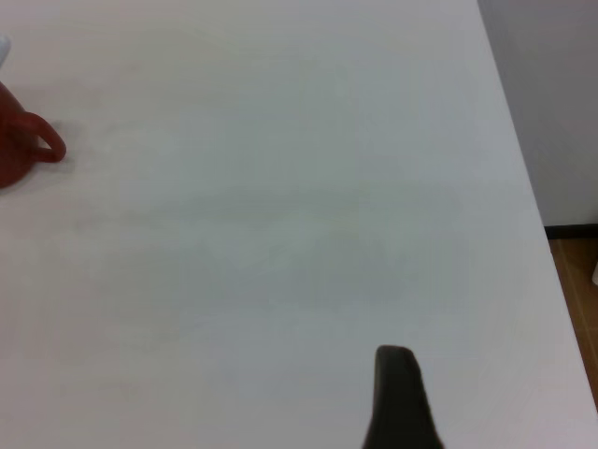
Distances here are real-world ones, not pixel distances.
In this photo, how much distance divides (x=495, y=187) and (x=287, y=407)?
28.9cm

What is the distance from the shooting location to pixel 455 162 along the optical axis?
0.569 meters

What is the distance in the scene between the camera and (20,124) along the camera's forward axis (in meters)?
0.499

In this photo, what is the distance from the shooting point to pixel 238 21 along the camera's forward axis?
0.669 meters

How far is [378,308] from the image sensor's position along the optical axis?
0.489m

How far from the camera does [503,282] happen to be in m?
0.501

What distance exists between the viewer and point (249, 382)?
457 mm

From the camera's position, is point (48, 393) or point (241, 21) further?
point (241, 21)

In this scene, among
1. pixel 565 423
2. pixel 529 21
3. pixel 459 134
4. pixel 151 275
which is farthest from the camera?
pixel 529 21

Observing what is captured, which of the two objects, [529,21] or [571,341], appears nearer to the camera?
[571,341]

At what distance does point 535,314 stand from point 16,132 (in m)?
0.482

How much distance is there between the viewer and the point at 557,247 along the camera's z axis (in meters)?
1.681

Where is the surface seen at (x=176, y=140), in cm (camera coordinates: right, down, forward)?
(-12.0, -9.0, 58.0)

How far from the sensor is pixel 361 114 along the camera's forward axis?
1.968 ft

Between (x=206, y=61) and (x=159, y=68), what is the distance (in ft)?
0.170

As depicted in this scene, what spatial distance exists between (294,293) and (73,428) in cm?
20.3

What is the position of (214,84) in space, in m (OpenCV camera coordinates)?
(-0.086, -0.157, 0.619)

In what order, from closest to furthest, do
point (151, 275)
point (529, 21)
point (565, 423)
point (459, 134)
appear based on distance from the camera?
point (565, 423)
point (151, 275)
point (459, 134)
point (529, 21)

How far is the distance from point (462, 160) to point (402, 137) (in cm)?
6.4

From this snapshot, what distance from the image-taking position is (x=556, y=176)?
1.298 meters

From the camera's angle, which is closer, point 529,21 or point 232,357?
point 232,357

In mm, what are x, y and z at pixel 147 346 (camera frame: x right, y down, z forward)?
(-121, 97, 471)

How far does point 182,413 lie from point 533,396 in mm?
275
